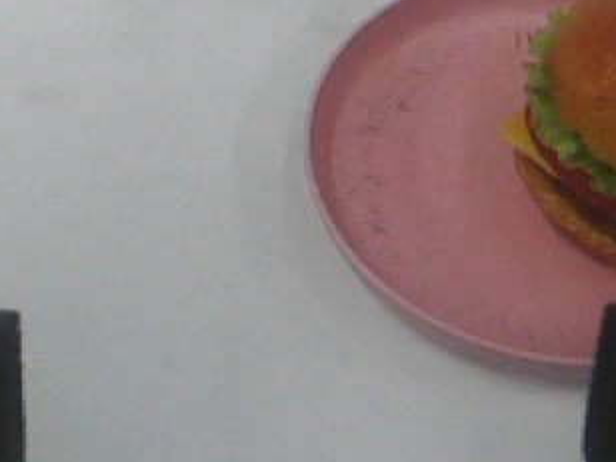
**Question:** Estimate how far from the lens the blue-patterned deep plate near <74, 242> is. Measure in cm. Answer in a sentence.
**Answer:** This photo doesn't show any blue-patterned deep plate.

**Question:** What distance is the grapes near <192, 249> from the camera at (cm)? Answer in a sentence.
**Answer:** I don't see any grapes in this image.

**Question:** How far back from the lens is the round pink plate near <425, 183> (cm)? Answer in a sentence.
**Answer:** Its depth is about 43.4cm.

